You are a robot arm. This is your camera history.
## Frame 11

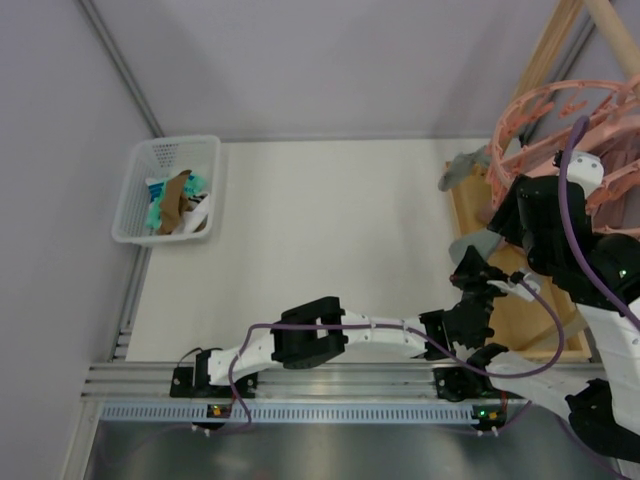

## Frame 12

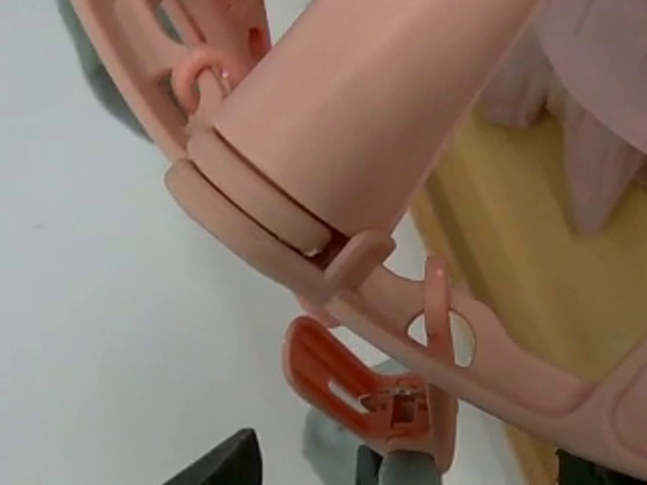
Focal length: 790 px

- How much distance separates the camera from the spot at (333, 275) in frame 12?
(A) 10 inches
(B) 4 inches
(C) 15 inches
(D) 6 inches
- B
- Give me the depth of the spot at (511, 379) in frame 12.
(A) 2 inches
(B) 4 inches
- B
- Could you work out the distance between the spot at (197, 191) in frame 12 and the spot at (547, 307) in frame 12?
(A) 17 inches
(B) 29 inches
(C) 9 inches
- A
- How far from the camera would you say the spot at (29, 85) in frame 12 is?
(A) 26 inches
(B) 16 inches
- A
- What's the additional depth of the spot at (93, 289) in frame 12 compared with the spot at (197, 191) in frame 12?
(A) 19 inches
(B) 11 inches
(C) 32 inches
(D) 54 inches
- A
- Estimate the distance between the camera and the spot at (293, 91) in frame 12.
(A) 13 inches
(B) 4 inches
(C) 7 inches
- B
